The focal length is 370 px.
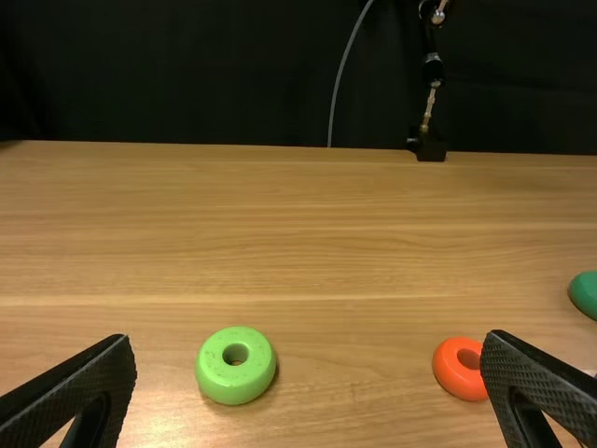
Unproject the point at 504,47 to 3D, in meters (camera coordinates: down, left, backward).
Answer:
(-0.313, -0.361, -0.644)

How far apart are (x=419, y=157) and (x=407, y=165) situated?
0.105ft

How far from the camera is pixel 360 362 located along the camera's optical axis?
0.855 ft

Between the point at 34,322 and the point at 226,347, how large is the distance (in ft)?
0.507

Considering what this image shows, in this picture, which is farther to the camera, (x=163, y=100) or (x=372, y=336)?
(x=163, y=100)

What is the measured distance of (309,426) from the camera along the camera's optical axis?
0.220m

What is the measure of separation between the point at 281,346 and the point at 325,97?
1.691 ft

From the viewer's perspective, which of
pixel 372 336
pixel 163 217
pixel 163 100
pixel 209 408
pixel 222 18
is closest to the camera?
pixel 209 408

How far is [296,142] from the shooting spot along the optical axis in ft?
2.336

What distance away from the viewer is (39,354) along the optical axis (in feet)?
0.819

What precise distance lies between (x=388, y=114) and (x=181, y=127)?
1.274 ft

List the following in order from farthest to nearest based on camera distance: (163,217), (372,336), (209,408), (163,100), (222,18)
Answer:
1. (163,100)
2. (222,18)
3. (163,217)
4. (372,336)
5. (209,408)

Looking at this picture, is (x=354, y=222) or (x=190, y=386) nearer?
(x=190, y=386)

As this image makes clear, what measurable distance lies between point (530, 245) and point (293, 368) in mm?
310

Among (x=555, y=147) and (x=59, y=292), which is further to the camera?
(x=555, y=147)

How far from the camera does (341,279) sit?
0.336 meters

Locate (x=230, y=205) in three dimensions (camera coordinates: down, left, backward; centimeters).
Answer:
(-2.0, 8.4, -43.4)

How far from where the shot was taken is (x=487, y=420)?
0.229 metres

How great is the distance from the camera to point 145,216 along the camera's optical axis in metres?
0.402

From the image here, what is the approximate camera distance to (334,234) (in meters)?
0.396

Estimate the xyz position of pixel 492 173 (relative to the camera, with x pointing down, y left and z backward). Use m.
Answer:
(-0.077, -0.300, -0.569)

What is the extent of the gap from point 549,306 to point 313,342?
0.217m

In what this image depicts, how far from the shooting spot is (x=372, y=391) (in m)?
0.242
